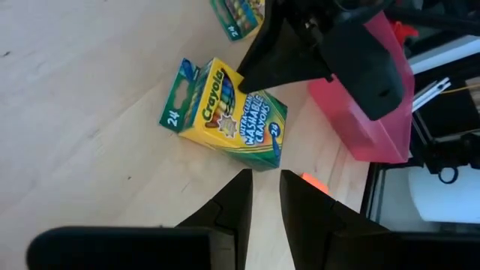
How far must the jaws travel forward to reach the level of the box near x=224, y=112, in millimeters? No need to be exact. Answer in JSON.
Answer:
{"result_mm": 107}
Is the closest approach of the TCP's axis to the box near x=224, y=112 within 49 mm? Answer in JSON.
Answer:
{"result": true}
